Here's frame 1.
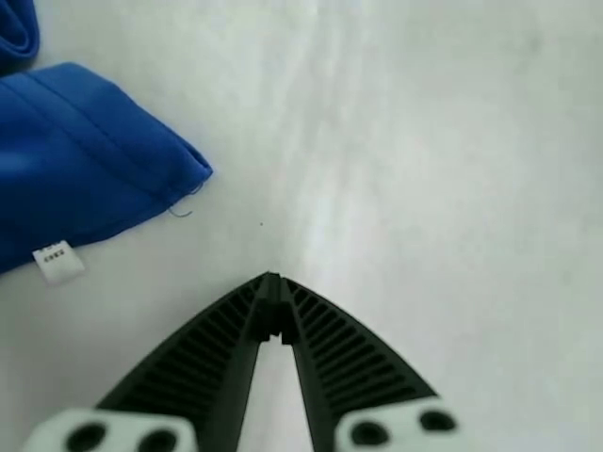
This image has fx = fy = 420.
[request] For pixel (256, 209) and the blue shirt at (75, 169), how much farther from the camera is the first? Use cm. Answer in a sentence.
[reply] Measured from the camera, pixel (256, 209) sits behind the blue shirt at (75, 169) by 2.5 centimetres.
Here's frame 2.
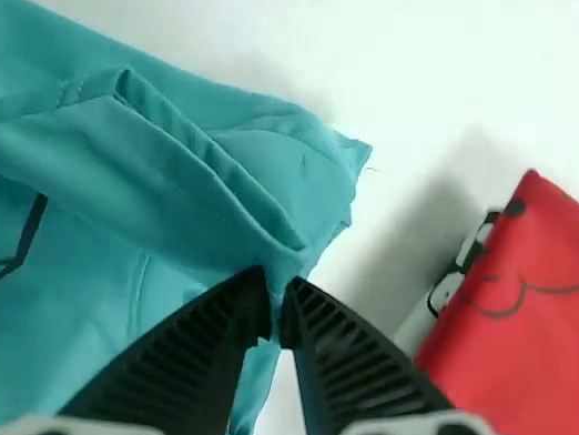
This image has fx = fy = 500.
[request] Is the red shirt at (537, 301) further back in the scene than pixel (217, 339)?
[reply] Yes.
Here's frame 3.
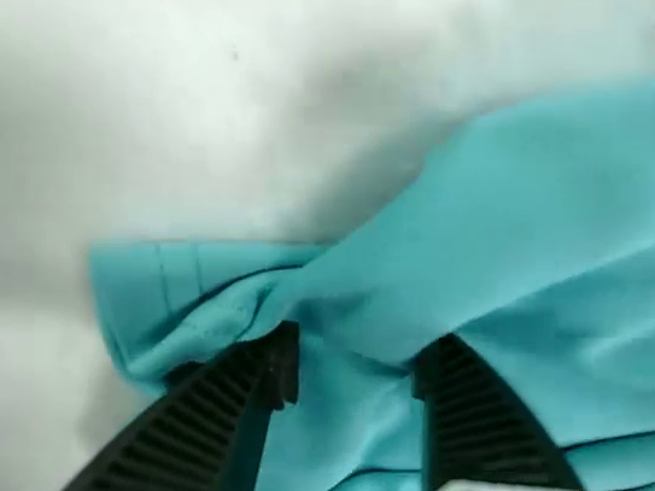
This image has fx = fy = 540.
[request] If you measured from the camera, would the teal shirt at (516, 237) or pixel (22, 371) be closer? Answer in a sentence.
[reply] Of the teal shirt at (516, 237) and pixel (22, 371), the shallower in depth is the teal shirt at (516, 237).
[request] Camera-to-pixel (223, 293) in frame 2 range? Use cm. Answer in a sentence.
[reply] Looking through the camera, pixel (223, 293) in frame 2 is about 12.1 centimetres away.
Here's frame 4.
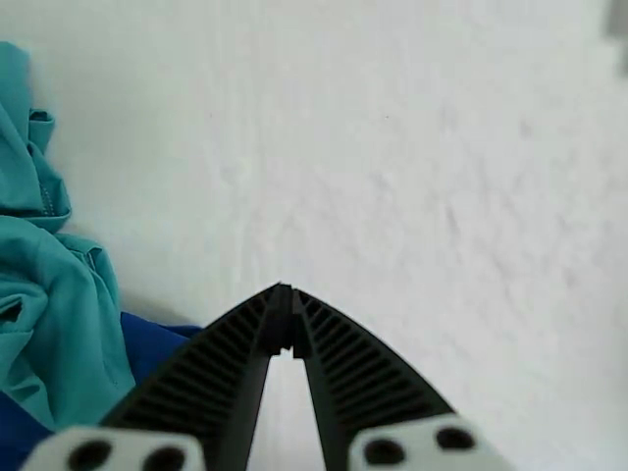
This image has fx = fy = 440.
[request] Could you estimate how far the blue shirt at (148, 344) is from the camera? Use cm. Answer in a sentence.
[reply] In this image, the depth of the blue shirt at (148, 344) is roughly 22.8 centimetres.
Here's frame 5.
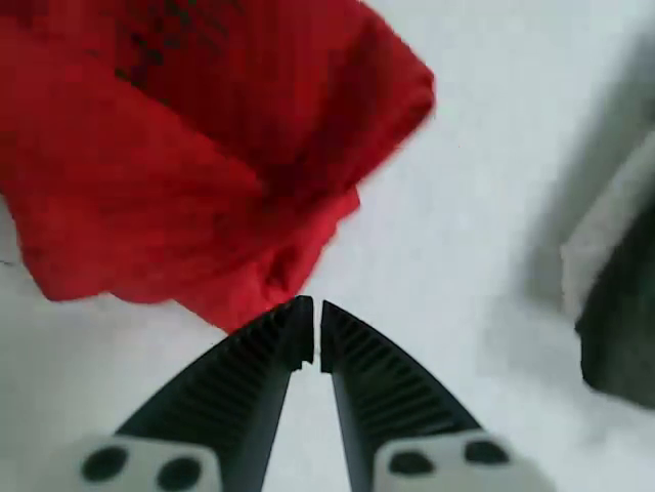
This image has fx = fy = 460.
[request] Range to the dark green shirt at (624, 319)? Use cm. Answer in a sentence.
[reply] The dark green shirt at (624, 319) is at a depth of 17.0 centimetres.
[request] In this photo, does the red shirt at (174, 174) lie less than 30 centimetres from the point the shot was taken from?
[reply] Yes.
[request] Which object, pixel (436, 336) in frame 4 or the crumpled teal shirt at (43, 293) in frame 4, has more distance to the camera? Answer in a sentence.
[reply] From the camera's viewpoint, the farther of pixel (436, 336) in frame 4 and the crumpled teal shirt at (43, 293) in frame 4 is pixel (436, 336) in frame 4.
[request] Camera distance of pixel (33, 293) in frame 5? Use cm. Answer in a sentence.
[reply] Looking through the camera, pixel (33, 293) in frame 5 is about 18.1 centimetres away.
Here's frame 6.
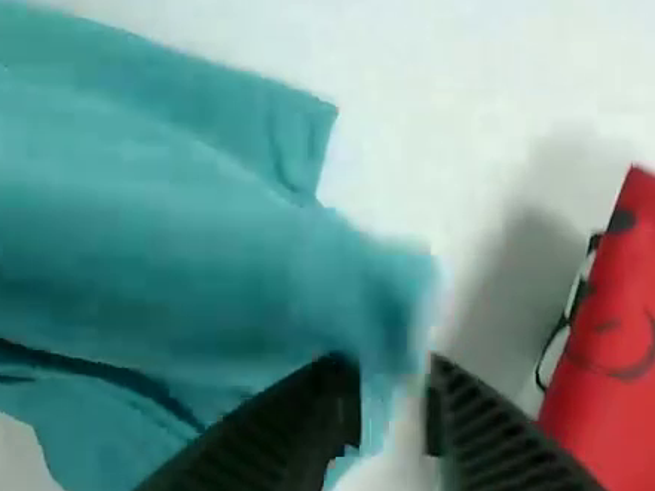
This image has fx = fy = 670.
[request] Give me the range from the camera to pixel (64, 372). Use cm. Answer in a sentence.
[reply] The depth of pixel (64, 372) is 20.0 centimetres.
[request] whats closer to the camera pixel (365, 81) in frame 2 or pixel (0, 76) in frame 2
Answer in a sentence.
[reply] Looking at pixel (365, 81) in frame 2 and pixel (0, 76) in frame 2, the camera sits closer to pixel (0, 76) in frame 2.
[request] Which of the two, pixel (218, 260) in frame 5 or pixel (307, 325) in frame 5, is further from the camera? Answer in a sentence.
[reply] Of pixel (218, 260) in frame 5 and pixel (307, 325) in frame 5, the camera is farther from pixel (218, 260) in frame 5.
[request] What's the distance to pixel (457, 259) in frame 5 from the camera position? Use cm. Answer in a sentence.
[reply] Pixel (457, 259) in frame 5 has a depth from the camera of 20.1 centimetres.
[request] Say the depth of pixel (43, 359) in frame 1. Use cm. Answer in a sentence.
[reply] From where the picture was taken, pixel (43, 359) in frame 1 is about 14.7 centimetres away.
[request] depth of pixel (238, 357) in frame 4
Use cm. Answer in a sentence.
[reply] The photo places pixel (238, 357) in frame 4 at a depth of 10.1 centimetres.
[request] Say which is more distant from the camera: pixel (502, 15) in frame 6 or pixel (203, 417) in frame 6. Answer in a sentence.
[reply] Of pixel (502, 15) in frame 6 and pixel (203, 417) in frame 6, the more remote from the camera is pixel (502, 15) in frame 6.
